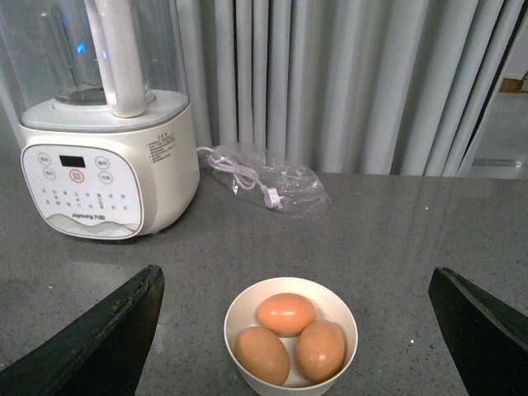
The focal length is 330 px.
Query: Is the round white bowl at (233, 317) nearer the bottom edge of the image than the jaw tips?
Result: yes
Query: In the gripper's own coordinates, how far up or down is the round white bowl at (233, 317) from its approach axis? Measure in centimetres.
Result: down by 17.4cm
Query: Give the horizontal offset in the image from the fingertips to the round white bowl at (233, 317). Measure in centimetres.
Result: left by 3.8cm
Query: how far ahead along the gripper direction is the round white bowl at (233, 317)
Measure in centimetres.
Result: 13.4cm
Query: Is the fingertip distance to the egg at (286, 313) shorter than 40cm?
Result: yes
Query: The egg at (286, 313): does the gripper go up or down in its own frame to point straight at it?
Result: down
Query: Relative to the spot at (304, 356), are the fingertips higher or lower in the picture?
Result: higher
